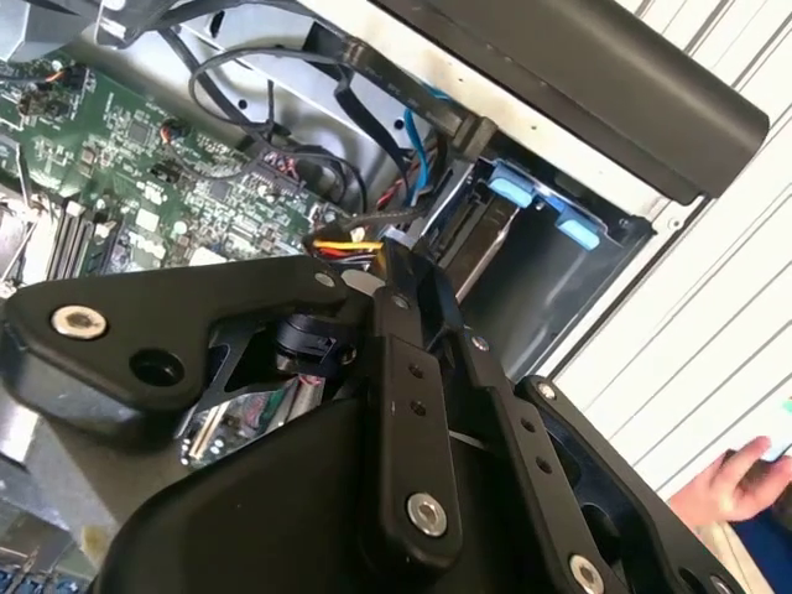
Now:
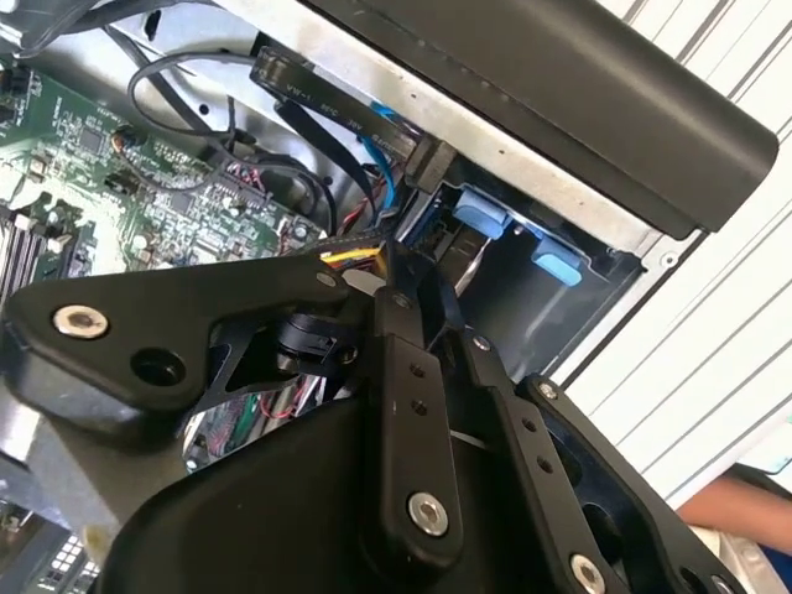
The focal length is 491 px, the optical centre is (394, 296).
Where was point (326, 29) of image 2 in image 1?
[387, 22]
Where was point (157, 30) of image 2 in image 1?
[220, 29]
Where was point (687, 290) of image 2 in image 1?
[689, 274]
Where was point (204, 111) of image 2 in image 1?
[243, 106]
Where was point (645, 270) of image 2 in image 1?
[655, 233]
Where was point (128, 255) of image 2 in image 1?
[167, 240]
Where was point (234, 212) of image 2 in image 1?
[269, 199]
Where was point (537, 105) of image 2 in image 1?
[564, 87]
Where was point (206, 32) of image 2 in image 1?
[263, 30]
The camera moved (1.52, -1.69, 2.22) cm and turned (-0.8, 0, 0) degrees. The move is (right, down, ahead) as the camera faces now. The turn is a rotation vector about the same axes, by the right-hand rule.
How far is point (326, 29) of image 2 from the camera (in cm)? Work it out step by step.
Same point in image 1: (387, 22)
Lens distortion: small
With the camera's turn undone = (387, 22) rotated by (0.8, 0, 0) degrees = (387, 13)
Parallax in x = 387 - 326 = 61 px
Pixels from centre = 387 - 394 = -7 px
Depth = (focal length * move right - pixels from centre * move ahead) / parallax = (491 * 1.52 - (-7) * 2.22) / 61 = (746.32 - (-15.54)) / 61 = 761.86 / 61 = 12.5 cm
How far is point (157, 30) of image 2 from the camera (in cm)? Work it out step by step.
Same point in image 1: (220, 29)
Lens distortion: small
With the camera's turn undone = (220, 29) rotated by (0.8, 0, 0) degrees = (219, 20)
Parallax in x = 219 - 157 = 62 px
Pixels from centre = 219 - 394 = -175 px
Depth = (focal length * move right - pixels from centre * move ahead) / parallax = (491 * 1.52 - (-175) * 2.22) / 62 = (746.32 - (-388.5)) / 62 = 1134.82 / 62 = 18.3 cm
